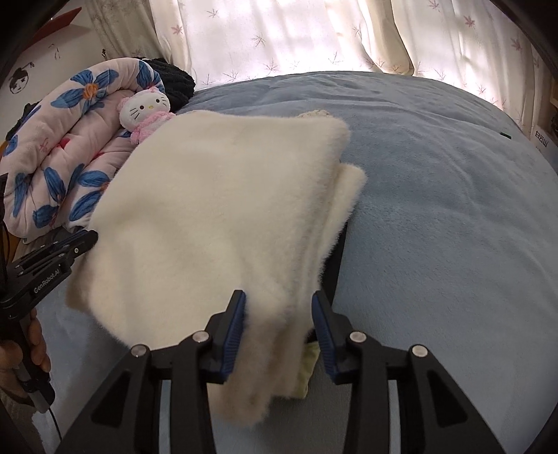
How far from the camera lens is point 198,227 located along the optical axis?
0.489 ft

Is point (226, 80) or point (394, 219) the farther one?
point (226, 80)

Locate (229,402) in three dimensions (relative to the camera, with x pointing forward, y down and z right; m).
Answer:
(0.096, 0.095, -0.029)

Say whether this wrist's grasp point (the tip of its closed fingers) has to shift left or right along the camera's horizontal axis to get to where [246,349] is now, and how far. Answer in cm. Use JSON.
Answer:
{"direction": "left", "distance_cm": 1.9}

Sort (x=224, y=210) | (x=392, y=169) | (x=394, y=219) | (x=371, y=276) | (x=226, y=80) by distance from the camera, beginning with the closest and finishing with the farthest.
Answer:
(x=224, y=210) < (x=371, y=276) < (x=394, y=219) < (x=392, y=169) < (x=226, y=80)

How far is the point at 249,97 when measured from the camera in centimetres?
56.5

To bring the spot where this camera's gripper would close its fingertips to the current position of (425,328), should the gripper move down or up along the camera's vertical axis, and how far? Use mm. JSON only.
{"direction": "down", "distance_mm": 43}

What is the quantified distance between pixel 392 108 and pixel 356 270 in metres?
0.41

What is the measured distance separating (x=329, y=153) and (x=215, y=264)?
0.377ft

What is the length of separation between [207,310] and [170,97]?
2.872ft

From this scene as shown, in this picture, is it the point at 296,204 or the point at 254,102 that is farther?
the point at 254,102

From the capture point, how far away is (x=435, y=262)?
0.591ft

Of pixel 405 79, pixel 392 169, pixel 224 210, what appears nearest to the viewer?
pixel 224 210

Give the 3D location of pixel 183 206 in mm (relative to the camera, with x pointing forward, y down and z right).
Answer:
(159, -27, -78)

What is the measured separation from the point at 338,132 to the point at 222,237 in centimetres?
12.4

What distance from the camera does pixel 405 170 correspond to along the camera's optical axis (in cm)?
25.8

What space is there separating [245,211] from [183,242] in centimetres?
5.2

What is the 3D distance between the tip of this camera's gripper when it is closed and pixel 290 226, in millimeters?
45

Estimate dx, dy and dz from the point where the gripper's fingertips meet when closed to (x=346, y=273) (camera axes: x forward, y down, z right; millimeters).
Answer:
(70, -5, 64)

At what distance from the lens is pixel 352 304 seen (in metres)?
0.18

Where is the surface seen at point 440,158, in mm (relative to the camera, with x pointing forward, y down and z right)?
(259, -135, 264)

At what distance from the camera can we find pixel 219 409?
0.310 ft

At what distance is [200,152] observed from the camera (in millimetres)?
194

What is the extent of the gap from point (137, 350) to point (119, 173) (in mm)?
239

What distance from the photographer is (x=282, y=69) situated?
71.7 centimetres

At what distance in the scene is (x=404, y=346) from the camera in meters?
0.15

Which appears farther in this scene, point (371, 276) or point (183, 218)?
point (371, 276)
